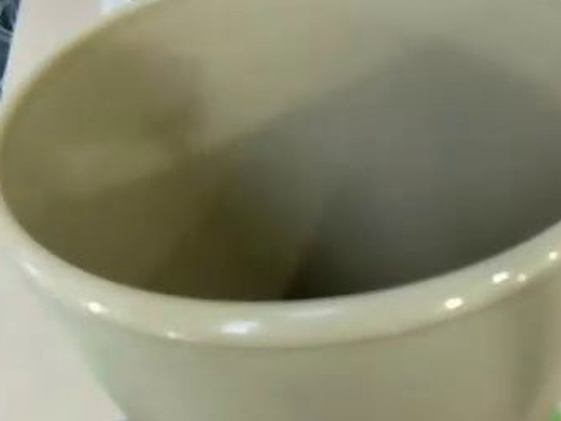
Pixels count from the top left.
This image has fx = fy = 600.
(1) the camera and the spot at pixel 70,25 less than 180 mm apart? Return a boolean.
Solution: False
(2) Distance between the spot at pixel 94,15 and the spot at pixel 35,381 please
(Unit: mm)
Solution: 242
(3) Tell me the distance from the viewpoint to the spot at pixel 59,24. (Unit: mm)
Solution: 388
